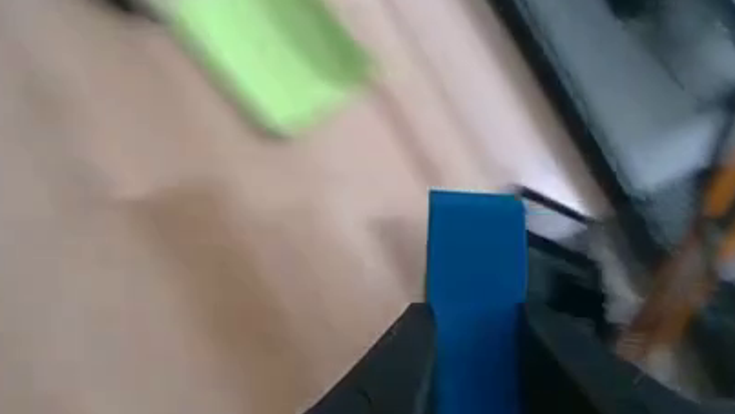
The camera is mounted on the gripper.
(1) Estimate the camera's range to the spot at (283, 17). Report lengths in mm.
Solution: 286
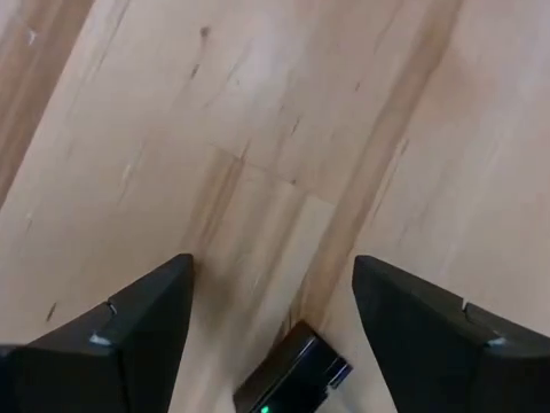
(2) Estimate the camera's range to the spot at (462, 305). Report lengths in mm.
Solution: 76
